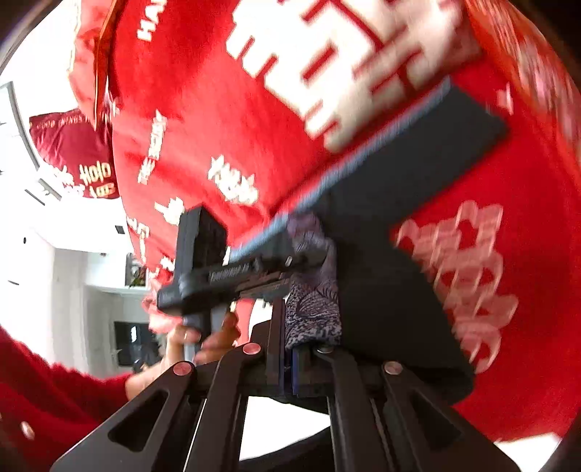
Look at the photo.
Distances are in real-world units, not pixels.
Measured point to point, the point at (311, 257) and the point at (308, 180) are 24 centimetres apart.
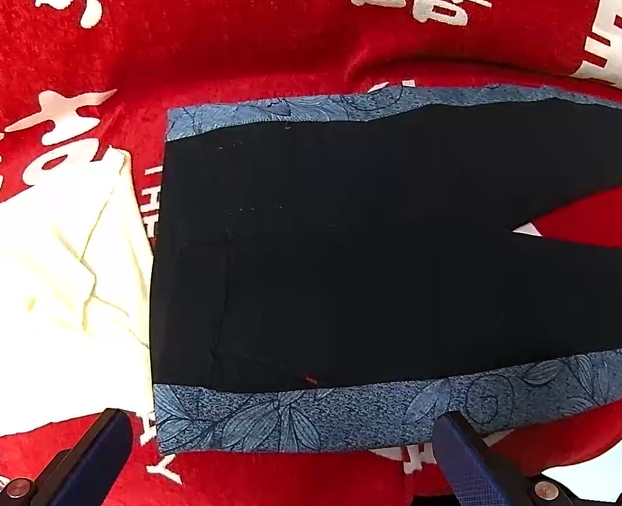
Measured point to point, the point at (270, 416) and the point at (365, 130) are 29 centimetres apart.
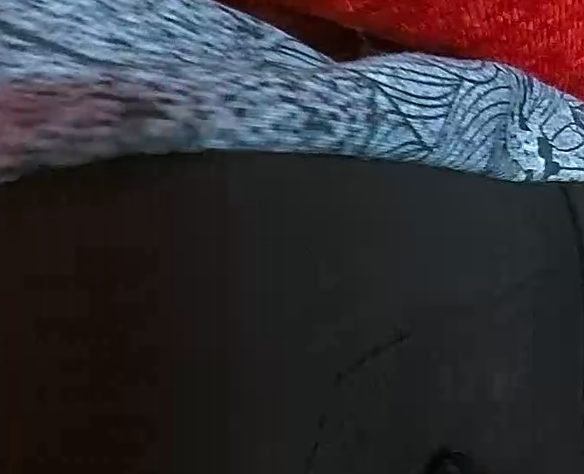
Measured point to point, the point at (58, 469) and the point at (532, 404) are 13 centimetres apart.
